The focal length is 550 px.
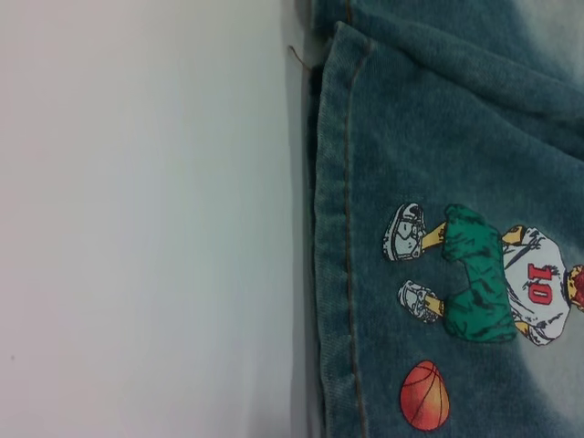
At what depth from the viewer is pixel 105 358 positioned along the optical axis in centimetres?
15.4

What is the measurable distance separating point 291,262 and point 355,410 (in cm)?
5.8

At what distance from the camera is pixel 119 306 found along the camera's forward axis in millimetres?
158

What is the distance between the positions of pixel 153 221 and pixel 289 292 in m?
0.055

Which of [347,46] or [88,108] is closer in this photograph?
[88,108]

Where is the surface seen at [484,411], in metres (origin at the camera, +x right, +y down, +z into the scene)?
(0.086, 0.082, 0.243)

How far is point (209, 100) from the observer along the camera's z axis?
18.4 cm

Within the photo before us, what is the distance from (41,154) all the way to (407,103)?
149 millimetres

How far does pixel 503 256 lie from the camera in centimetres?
27.3

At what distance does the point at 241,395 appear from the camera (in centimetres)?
17.7

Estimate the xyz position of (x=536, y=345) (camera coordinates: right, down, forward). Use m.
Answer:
(0.124, 0.061, 0.277)

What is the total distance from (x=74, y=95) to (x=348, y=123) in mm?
102

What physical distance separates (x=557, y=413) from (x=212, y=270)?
20.2 centimetres

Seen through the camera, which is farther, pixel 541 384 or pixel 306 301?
pixel 541 384

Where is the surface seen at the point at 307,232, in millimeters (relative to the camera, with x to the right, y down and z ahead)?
(8, 4, 202)

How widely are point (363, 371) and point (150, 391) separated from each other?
82mm

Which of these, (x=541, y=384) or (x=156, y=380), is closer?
(x=156, y=380)

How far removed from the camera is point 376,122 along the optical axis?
228mm

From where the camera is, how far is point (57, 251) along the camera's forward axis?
15.0 cm

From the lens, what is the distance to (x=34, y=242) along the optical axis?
0.482 feet

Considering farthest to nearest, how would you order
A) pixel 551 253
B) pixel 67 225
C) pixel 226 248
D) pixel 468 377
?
pixel 551 253, pixel 468 377, pixel 226 248, pixel 67 225

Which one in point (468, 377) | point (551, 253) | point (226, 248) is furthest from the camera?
point (551, 253)

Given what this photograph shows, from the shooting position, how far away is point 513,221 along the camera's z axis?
280 mm
